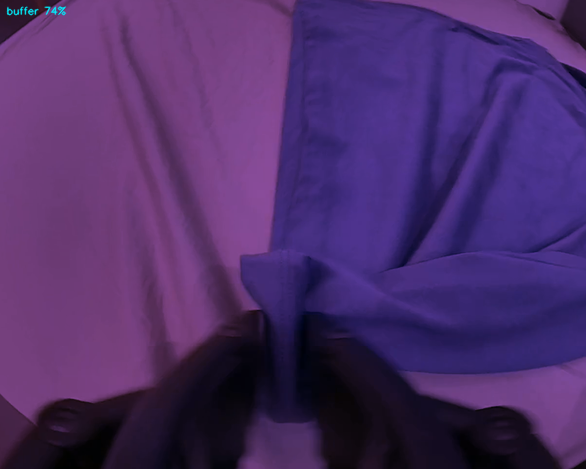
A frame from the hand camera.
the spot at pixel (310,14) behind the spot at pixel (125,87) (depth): 6.5 centimeters
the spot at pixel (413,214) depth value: 16.5 centimeters
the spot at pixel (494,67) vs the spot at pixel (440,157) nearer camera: The spot at pixel (440,157)
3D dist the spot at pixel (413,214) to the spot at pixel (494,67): 26.0 centimeters
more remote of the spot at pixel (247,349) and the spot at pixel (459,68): The spot at pixel (459,68)
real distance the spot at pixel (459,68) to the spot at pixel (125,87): 34.2 centimeters
